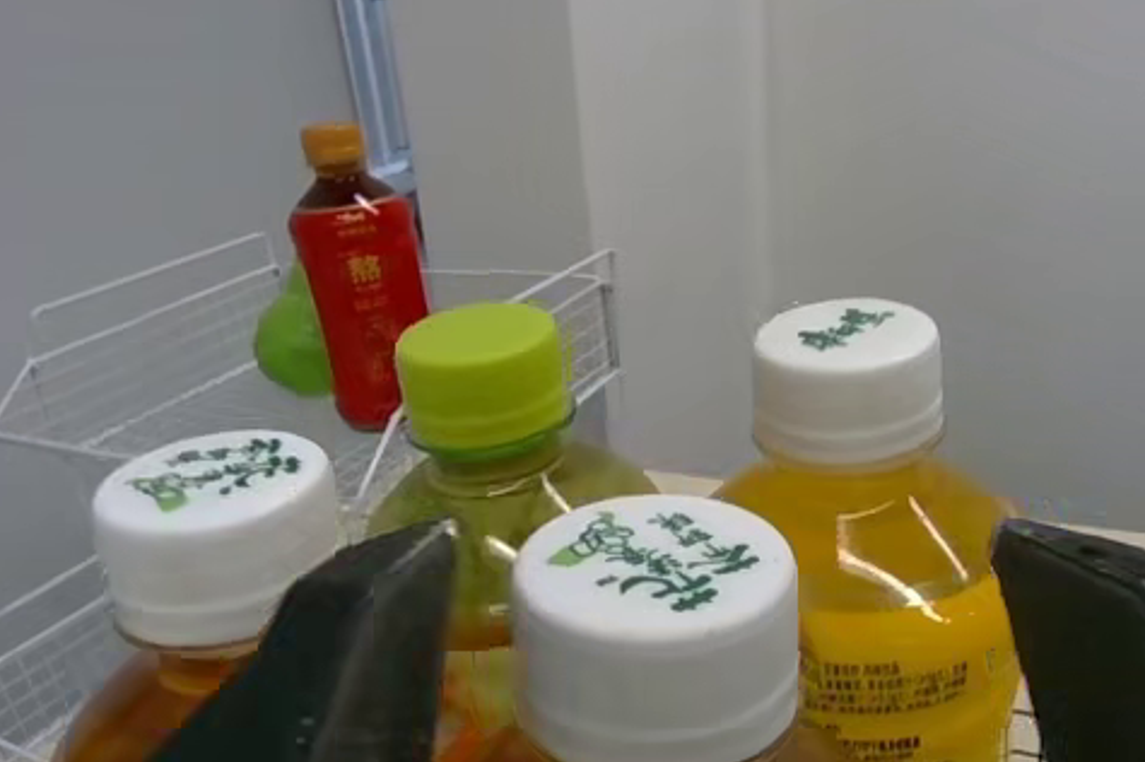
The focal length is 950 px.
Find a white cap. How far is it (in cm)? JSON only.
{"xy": [656, 601], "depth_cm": 9.4}
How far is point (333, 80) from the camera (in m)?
0.878
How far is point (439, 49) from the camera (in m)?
0.787
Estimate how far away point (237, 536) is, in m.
0.121
